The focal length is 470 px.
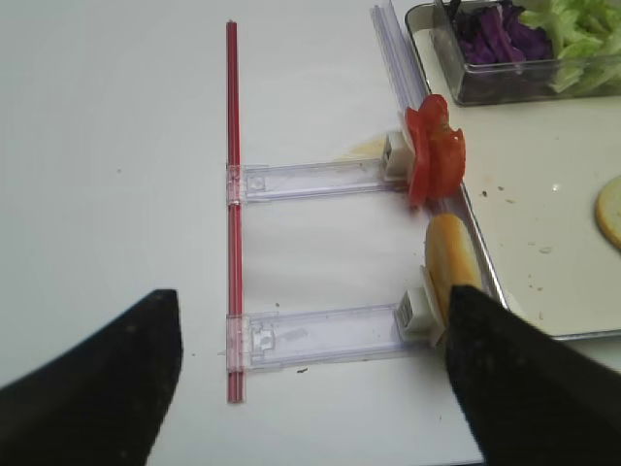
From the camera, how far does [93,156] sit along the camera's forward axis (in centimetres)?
42.6

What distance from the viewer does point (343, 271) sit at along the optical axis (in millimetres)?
362

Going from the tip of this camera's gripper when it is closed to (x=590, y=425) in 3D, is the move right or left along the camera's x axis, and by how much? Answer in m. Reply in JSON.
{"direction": "right", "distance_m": 0.036}

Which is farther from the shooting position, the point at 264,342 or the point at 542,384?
the point at 264,342

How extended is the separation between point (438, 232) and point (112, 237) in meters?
0.253

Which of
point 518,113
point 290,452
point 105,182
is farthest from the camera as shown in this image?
point 518,113

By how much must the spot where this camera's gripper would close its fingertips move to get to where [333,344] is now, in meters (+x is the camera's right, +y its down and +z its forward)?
(0.014, 0.065, 0.210)

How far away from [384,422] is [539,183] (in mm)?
237

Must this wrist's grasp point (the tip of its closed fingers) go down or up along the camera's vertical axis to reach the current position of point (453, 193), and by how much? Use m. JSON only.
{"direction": "up", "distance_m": 0.041}

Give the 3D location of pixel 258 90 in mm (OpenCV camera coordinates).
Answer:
(-53, -118, 471)

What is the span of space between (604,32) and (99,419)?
1.724 ft

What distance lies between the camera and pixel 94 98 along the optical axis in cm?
46.6

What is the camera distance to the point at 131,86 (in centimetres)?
47.5

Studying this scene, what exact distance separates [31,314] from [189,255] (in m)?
0.117

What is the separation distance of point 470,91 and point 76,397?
438 millimetres

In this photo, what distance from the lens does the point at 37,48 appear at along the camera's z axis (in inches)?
20.07

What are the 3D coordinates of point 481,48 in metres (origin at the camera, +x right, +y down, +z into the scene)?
(0.167, -0.159, 0.470)

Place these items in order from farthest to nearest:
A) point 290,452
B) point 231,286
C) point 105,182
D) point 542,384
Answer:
point 105,182 → point 231,286 → point 290,452 → point 542,384

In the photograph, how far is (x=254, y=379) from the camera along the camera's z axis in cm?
32.0

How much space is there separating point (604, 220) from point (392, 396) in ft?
0.708

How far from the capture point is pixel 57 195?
1.323 ft

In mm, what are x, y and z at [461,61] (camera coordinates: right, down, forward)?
(136, -135, 436)

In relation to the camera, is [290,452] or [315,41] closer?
[290,452]

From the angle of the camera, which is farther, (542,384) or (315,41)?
(315,41)

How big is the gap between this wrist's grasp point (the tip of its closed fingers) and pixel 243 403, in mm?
219

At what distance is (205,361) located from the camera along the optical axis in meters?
0.326

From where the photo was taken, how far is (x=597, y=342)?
330 mm
